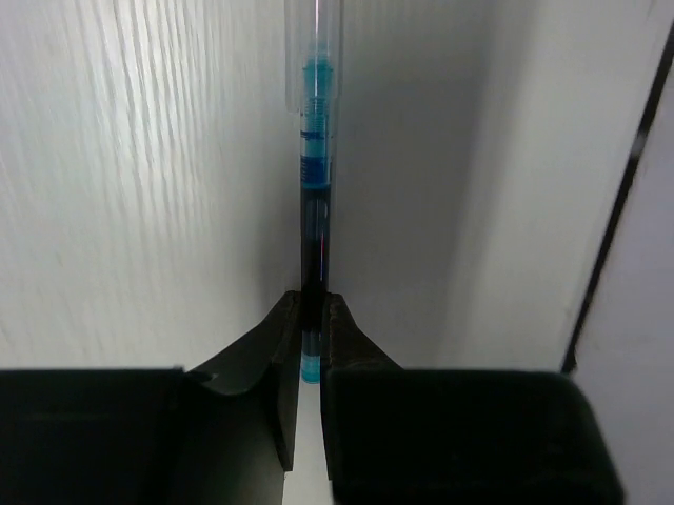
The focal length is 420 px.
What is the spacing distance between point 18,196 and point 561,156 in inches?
6.98

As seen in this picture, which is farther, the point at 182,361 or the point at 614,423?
the point at 614,423

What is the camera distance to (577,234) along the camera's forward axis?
0.510ft

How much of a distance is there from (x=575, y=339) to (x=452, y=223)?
8.5 centimetres

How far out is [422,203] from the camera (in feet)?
0.469

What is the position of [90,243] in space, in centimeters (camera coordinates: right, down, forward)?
(-7.9, -0.4, 13.5)

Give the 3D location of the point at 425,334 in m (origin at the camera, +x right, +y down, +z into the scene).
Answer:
(0.039, 0.031, 0.167)

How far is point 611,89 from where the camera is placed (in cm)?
13.4

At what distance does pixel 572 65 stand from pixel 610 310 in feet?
0.335

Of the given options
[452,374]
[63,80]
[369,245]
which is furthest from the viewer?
[369,245]

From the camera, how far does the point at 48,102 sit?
0.381 feet

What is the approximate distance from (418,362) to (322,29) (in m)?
0.129

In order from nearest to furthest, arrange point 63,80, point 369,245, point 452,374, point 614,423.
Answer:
point 452,374 < point 63,80 < point 369,245 < point 614,423

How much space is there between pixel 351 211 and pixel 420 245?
0.029m

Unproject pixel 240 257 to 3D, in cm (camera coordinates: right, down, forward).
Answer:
(-3.1, 0.0, 14.3)

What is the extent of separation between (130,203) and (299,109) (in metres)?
0.061

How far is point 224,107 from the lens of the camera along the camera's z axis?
0.122 meters

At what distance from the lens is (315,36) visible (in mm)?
117

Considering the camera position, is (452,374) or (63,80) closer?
(452,374)

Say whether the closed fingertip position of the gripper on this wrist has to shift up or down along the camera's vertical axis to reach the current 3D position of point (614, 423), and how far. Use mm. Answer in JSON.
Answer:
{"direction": "down", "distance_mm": 66}

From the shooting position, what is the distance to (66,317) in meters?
0.145

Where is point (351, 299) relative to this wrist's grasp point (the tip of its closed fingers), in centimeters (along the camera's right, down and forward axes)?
(1.4, -0.1, 0.6)

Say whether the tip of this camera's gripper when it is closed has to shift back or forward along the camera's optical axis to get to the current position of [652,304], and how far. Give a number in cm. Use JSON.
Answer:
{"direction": "forward", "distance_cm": 2.4}

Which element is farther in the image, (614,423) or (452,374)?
(614,423)

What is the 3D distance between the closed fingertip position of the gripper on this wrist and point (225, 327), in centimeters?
3.5

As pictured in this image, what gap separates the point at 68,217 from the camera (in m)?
0.130

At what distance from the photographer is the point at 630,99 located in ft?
0.445
